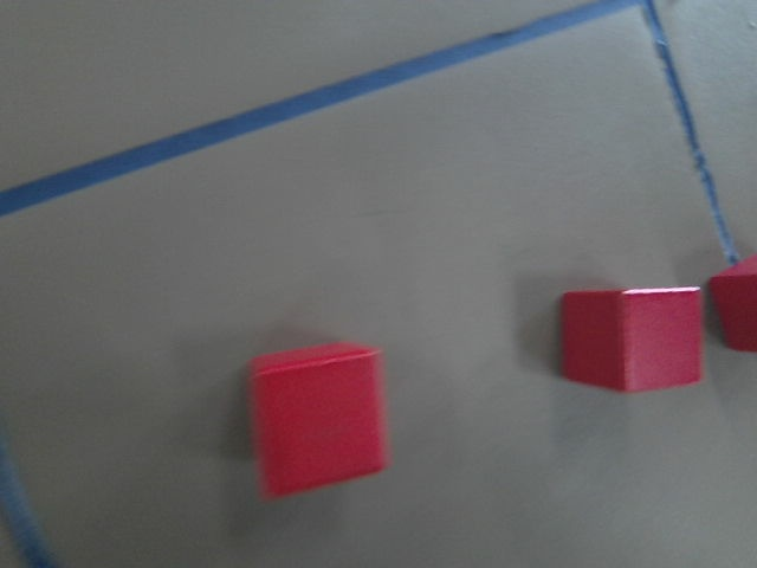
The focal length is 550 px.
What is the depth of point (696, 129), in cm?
35.5
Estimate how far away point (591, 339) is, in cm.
30.5
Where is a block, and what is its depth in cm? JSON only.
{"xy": [629, 340], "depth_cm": 28.6}
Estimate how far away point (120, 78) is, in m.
0.258
